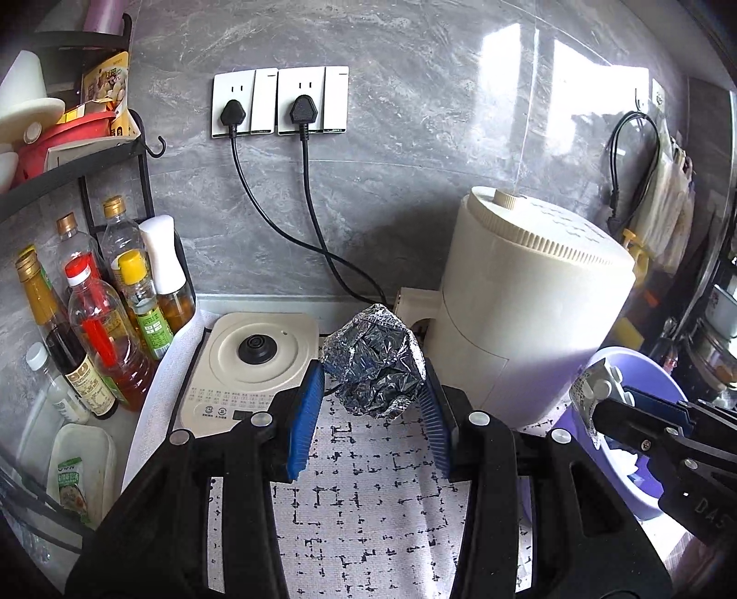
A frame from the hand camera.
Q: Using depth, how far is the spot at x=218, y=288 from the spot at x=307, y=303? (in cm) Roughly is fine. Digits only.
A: 15
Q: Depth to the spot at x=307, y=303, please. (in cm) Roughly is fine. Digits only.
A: 44
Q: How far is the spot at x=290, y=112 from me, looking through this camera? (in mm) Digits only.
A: 272
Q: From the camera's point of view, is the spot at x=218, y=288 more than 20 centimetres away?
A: Yep
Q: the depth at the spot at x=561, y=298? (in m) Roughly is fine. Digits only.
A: 0.20
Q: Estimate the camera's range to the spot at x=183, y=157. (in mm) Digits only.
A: 295
